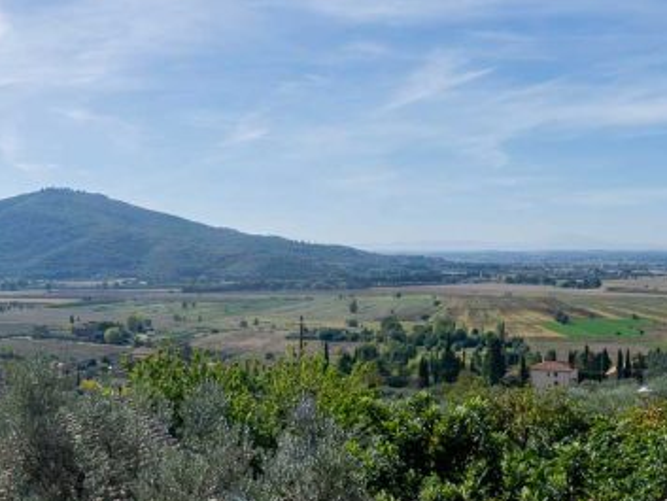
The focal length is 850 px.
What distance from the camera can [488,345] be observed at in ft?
245

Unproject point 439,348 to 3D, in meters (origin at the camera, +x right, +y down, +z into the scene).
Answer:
(8.65, 9.38, 84.74)

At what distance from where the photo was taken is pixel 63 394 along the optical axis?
37.0 feet

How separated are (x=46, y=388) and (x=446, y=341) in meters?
73.2

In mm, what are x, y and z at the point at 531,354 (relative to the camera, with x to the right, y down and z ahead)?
(16799, 9914, 86896)

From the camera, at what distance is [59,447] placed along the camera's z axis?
10.6 metres

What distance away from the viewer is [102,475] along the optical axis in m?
10.6

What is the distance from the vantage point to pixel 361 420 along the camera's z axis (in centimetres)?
1383

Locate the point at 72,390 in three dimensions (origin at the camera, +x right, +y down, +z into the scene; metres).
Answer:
(-3.74, 2.05, 11.79)

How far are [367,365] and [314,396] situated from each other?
19.5 ft

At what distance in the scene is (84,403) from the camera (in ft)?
37.4

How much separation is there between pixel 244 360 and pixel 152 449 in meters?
13.6

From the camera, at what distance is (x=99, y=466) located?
1075 centimetres

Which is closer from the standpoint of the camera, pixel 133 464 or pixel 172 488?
pixel 172 488

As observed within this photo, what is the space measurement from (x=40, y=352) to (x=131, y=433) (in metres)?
3.10

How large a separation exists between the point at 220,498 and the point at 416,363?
62.1 m

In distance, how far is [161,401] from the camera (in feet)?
54.1

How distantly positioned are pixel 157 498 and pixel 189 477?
445 mm

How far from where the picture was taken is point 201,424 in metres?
13.1
